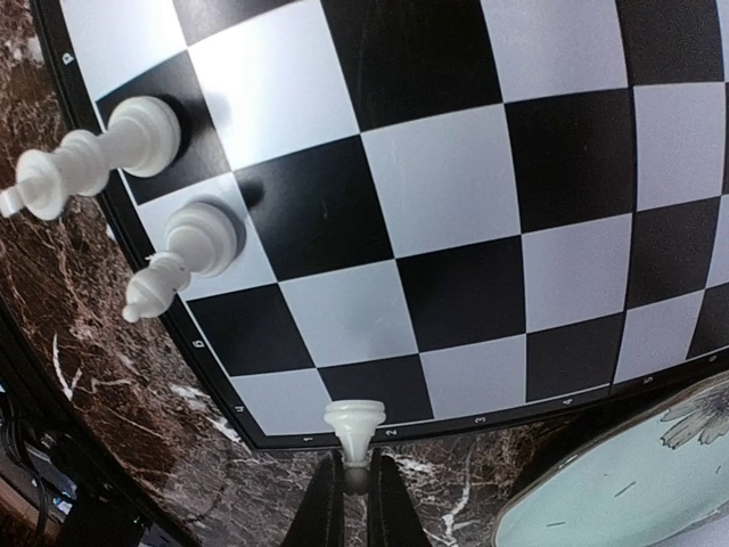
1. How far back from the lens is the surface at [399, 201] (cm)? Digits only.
8.7
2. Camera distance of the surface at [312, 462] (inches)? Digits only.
6.8
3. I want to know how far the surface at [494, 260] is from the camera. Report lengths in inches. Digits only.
3.6
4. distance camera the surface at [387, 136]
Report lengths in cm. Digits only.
8.0
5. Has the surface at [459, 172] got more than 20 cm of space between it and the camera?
no
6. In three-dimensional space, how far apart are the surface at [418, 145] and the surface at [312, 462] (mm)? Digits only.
155
